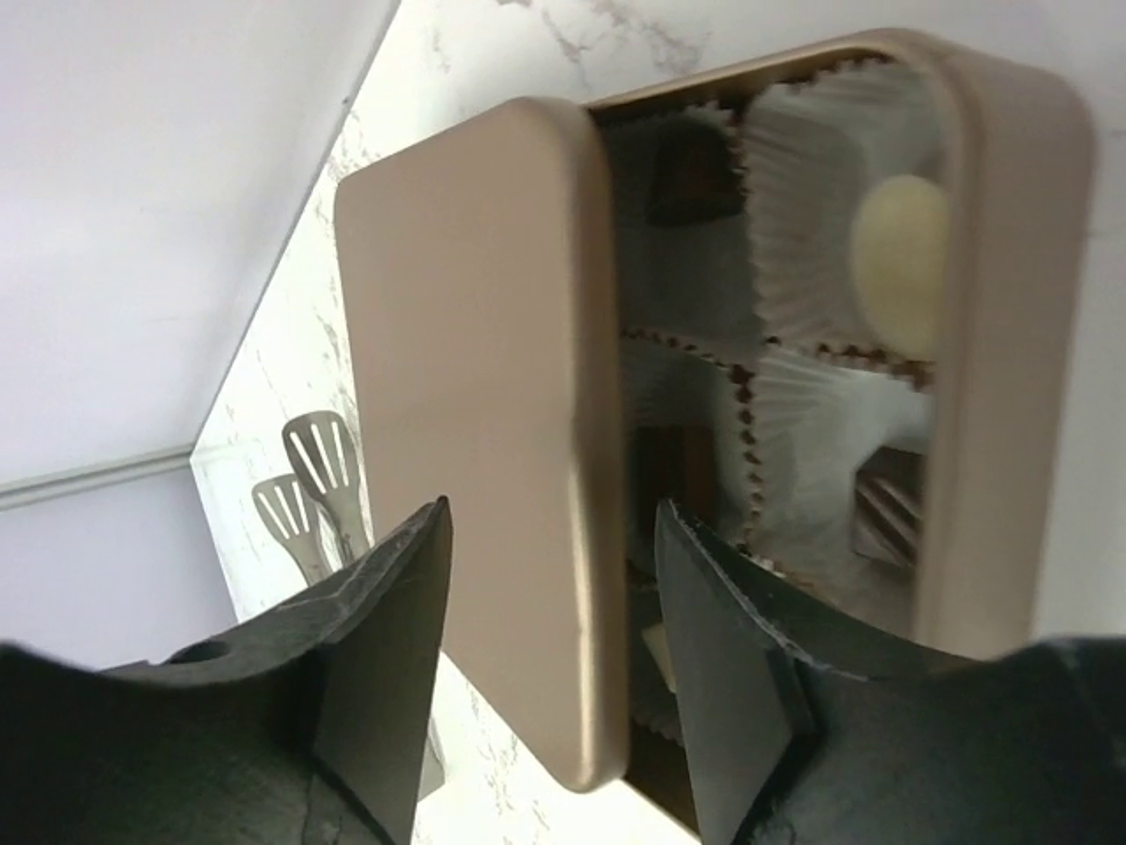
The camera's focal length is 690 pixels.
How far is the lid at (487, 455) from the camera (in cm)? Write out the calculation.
Real size ~ 17.6 cm
Endpoints: (466, 122), (505, 721)
Size in pixels = sqrt((505 - 466)**2 + (721 - 122)**2) = 600 px
Distance = focal length * real size / size in pixels = 690 * 17.6 / 600 = 20.2 cm
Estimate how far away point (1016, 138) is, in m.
0.107
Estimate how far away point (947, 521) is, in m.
0.115
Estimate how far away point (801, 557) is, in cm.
17.7
